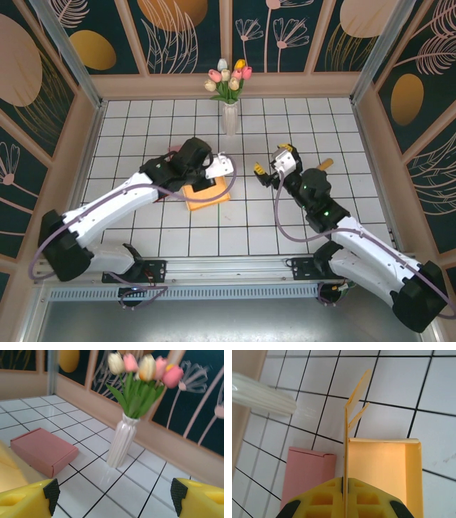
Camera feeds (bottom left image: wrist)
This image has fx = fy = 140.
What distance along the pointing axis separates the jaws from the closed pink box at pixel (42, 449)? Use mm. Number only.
250
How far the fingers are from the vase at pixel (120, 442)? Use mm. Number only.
305
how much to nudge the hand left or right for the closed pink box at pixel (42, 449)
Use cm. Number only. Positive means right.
-19.4
